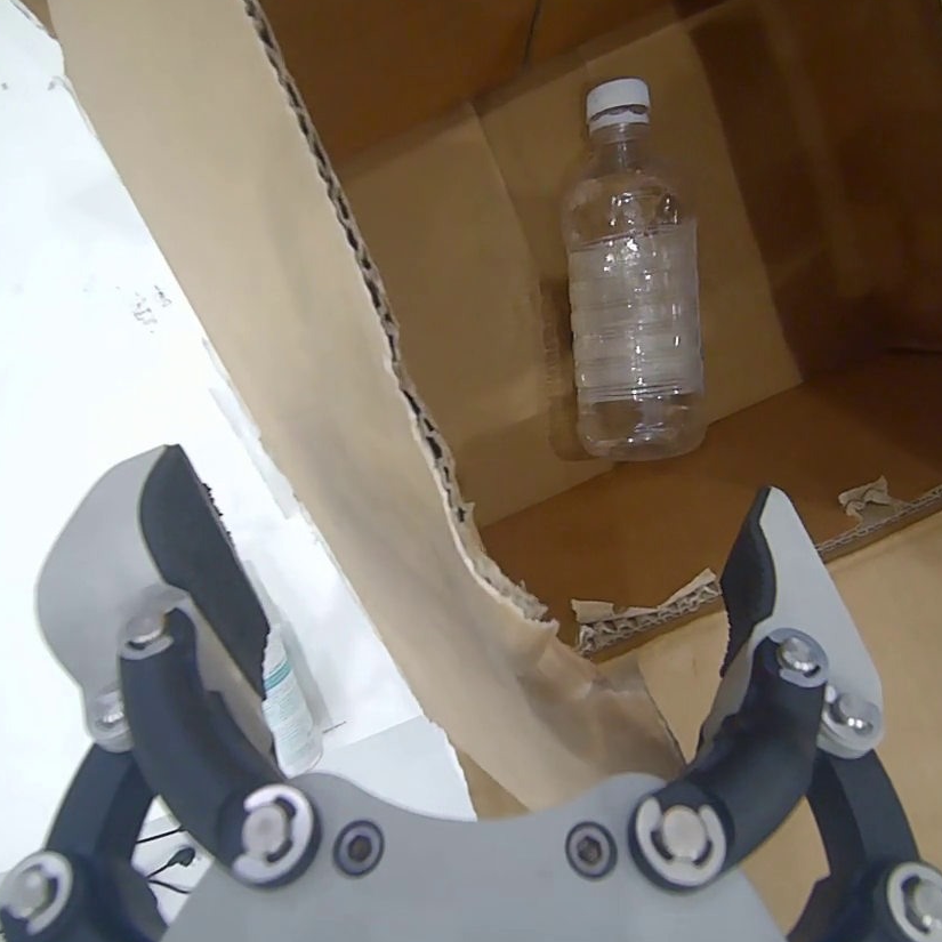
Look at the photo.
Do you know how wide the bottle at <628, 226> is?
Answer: 6.1 centimeters
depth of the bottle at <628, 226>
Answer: 25.8 centimeters
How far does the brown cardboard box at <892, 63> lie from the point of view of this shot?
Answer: 21.6 centimeters
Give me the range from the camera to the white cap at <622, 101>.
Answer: 24.5 centimeters
